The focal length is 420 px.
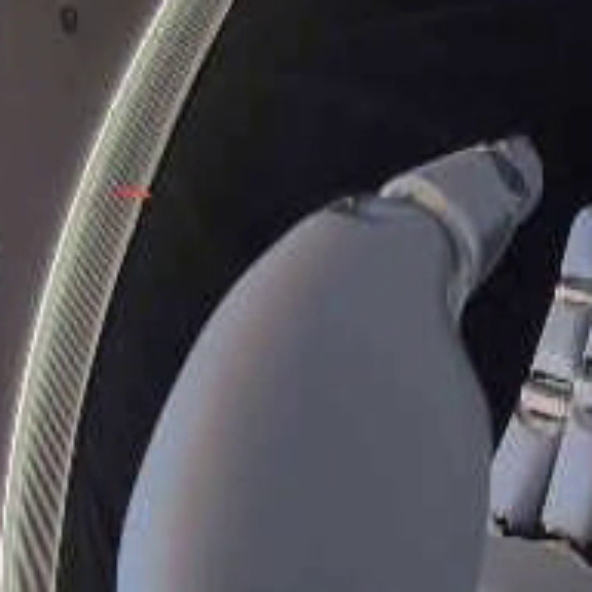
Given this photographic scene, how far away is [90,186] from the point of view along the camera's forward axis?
122.0cm

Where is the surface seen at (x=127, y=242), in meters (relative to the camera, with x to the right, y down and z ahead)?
(-0.532, -0.128, 1.303)

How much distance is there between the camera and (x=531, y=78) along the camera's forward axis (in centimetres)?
59.1

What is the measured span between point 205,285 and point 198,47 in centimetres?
77.8

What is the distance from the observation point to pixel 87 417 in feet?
3.991

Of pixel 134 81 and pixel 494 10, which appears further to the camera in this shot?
pixel 134 81

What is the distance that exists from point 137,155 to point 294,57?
56.7cm

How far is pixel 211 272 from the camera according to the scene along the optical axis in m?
0.994

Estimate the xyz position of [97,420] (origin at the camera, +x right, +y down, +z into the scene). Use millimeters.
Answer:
(-591, 276, 1175)

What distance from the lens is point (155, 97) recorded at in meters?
1.319

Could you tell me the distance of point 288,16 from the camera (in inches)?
45.37

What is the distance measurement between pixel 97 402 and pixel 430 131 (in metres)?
1.080

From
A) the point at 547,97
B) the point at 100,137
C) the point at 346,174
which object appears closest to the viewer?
the point at 547,97

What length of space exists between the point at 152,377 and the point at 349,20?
2.779 ft

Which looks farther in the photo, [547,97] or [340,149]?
[340,149]

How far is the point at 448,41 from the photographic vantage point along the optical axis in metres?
0.736

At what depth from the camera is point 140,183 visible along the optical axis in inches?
51.58

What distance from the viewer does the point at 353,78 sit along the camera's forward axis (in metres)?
0.880

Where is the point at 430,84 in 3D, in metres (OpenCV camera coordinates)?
(0.241, -0.330, 0.735)

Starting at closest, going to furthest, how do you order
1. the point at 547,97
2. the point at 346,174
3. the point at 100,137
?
1. the point at 547,97
2. the point at 346,174
3. the point at 100,137

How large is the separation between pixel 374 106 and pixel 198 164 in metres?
0.565

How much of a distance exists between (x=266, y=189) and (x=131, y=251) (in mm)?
573

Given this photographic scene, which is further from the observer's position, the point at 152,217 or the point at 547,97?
the point at 152,217
